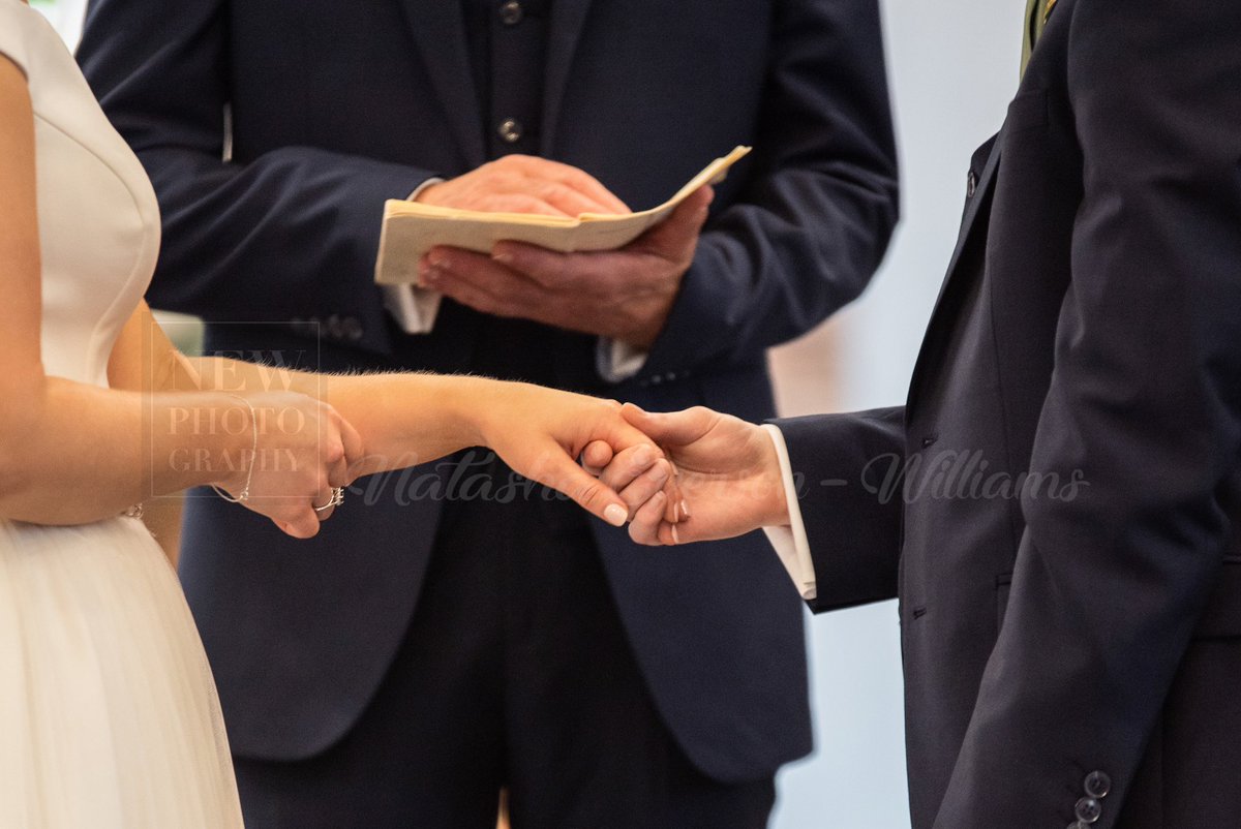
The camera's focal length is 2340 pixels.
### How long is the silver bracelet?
approx. 6cm

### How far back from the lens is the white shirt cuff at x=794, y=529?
approx. 154cm

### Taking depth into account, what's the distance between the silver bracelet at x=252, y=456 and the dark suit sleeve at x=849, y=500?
approx. 41cm

